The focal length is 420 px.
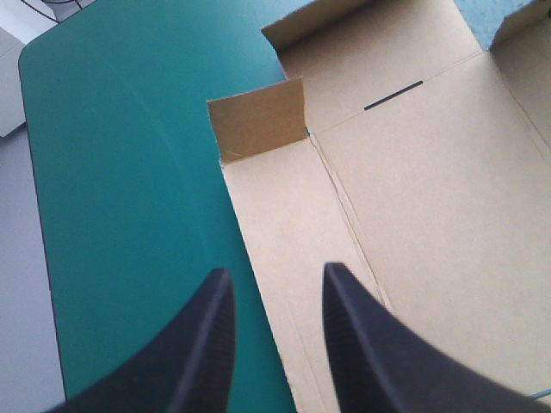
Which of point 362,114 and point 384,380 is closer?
point 384,380

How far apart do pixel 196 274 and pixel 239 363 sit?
3.76 inches

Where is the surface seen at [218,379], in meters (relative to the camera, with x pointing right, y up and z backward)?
(-0.012, -0.042, -0.092)

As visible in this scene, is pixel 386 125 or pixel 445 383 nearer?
pixel 445 383

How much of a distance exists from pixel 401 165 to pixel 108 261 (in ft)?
1.078

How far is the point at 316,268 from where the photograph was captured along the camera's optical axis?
0.397m

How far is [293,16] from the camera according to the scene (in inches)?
16.87

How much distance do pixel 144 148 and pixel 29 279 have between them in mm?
1232

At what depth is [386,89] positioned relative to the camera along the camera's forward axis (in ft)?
1.393

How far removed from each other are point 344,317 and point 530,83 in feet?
1.251

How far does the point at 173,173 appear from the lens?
0.479 metres

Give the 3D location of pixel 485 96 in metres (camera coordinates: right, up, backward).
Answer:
(0.194, 0.081, -0.390)

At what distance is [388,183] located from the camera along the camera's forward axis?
0.398 metres

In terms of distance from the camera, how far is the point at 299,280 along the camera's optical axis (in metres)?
0.399

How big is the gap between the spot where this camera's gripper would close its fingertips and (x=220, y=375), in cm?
3.0

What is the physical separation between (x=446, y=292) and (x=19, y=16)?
1.651 metres

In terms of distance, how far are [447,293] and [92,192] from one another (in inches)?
15.67

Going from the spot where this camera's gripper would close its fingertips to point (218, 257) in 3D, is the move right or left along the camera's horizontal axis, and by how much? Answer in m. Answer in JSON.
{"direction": "left", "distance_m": 0.056}

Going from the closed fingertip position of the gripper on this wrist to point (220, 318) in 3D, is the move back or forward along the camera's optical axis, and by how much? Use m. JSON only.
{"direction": "back", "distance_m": 0.025}

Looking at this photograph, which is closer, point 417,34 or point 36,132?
point 417,34

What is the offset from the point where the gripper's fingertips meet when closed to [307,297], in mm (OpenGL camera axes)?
(31, -72, -273)

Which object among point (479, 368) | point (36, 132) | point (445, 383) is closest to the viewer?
point (445, 383)

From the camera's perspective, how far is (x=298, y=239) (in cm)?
41.0

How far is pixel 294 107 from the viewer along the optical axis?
394 mm

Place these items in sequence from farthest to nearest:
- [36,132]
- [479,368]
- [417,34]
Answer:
[36,132] → [417,34] → [479,368]

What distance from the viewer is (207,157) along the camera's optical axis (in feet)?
1.542

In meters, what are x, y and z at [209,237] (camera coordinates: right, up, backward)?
(-0.065, -0.055, -0.442)
